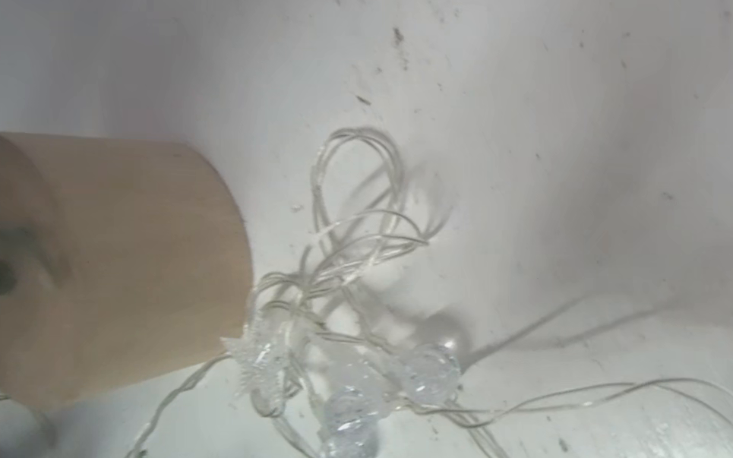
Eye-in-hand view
Depth comparison between the spot at (238,50) and the spot at (444,437): which is farther? Answer: the spot at (238,50)
From the camera's point of view, is the spot at (659,276) more than 4.8 cm away? Return a boolean. Answer: true
How far do you reckon the spot at (296,24) is from the spot at (420,221)? Answer: 6.7 cm
Ranking the spot at (175,315) and the spot at (404,191) by distance from the camera, which comes out farther? Answer: the spot at (175,315)
What's the spatial distance between the spot at (444,437) and the spot at (175,315)? Answer: 8.7 cm
I want to know how far the spot at (404,191) is from the spot at (659,276). Answer: 7.3 cm
